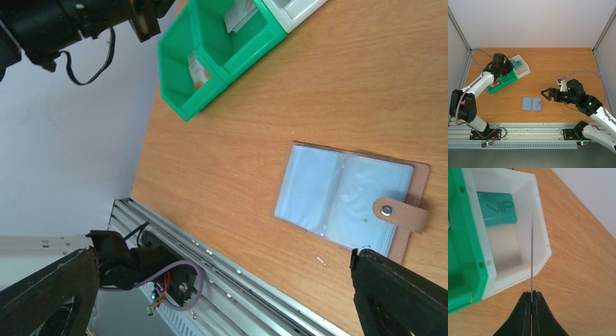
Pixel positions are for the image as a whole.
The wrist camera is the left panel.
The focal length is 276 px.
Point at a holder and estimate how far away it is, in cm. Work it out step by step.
Pixel: (343, 195)
Endpoints: (283, 179), (427, 217)
Span in pixels = √((427 − 283)² + (217 − 179)²) = 149 px
True span ≈ 16.0 cm
Distance = focal length × true span / span in pixels = 276 × 16.0 / 149 = 29.6 cm
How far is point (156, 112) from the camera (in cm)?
68.3
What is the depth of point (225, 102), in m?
0.489
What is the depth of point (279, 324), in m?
0.338
